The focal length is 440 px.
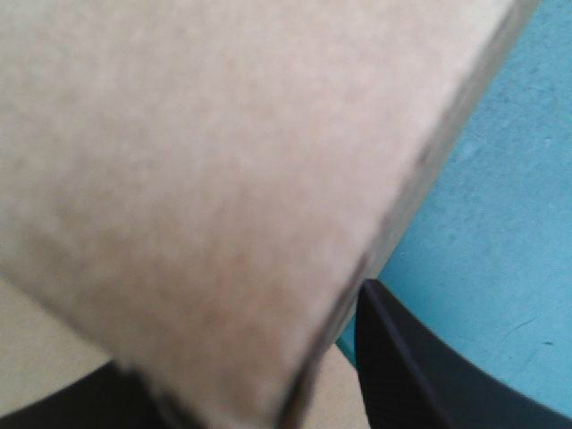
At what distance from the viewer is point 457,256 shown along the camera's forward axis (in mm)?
221

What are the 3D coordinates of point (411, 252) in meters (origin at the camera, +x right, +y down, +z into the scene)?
(0.065, 0.030, 0.226)

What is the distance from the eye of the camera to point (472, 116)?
227 millimetres

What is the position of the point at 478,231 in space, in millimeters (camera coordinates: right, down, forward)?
(96, 18, 220)

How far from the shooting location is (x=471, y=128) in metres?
0.226

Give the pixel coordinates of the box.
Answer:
(268, 161)

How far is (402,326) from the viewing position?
0.093 meters

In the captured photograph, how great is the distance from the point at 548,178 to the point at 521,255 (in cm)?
4.0

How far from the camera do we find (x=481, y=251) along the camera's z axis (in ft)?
0.717

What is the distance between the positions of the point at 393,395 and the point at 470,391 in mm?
20

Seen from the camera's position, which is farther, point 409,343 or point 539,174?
point 539,174

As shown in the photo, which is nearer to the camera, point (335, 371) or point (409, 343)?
point (409, 343)

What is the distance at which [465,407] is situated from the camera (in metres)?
0.065

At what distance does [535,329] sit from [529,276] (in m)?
0.025

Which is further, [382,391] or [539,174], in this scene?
[539,174]

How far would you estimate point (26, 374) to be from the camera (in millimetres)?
264

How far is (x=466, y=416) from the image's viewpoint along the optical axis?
0.205 ft

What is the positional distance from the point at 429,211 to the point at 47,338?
23.0 centimetres
